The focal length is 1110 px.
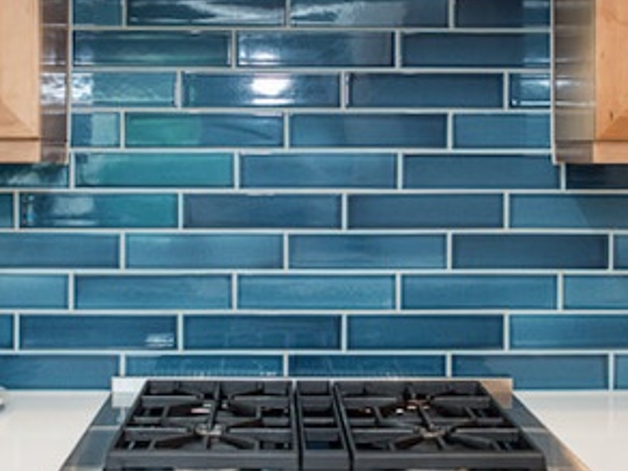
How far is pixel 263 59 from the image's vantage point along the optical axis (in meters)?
2.18

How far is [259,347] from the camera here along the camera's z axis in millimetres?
2208

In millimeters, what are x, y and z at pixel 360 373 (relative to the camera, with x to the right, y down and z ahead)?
(90, 276, 2229)

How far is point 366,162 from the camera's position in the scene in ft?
7.25

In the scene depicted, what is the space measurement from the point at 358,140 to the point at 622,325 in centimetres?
65

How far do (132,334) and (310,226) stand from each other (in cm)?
42

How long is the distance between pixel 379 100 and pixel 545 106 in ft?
1.07

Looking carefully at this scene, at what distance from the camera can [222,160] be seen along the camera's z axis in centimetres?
219

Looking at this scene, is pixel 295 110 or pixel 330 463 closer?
pixel 330 463

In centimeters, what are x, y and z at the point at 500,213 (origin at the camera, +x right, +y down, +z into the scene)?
(37, -4, 223)

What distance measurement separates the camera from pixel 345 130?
220 cm

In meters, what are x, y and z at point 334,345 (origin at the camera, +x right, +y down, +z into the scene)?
(0.04, 0.22, 2.22)

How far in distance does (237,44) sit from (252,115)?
142 millimetres

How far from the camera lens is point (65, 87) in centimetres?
213

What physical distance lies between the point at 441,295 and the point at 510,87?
433 millimetres

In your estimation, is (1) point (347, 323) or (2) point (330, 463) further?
(1) point (347, 323)

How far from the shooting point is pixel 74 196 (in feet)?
7.13

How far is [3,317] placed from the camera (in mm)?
2163

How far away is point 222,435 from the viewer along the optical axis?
1.74 m

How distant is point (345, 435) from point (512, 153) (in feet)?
2.47
